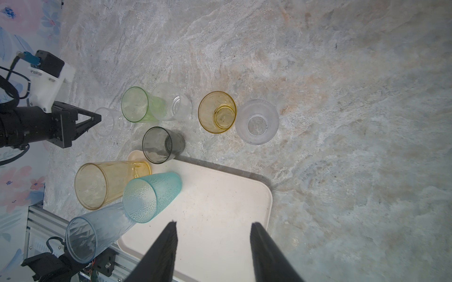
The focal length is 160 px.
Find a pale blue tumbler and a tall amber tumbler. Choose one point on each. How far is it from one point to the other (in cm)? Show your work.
Pale blue tumbler: at (151, 191), depth ≈ 29.3 cm
Tall amber tumbler: at (102, 179), depth ≈ 29.7 cm
Offset across the image ≈ 9.5 cm
Depth offset = 29.7 - 29.3 = 0.4 cm
Distance = √(offset across the image² + depth offset²) = √(9.5² + 0.4²) = 9.5 cm
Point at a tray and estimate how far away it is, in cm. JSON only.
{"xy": [222, 201], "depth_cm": 37.5}
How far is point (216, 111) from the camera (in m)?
0.38
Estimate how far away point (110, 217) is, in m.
0.34
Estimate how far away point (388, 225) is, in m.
0.29
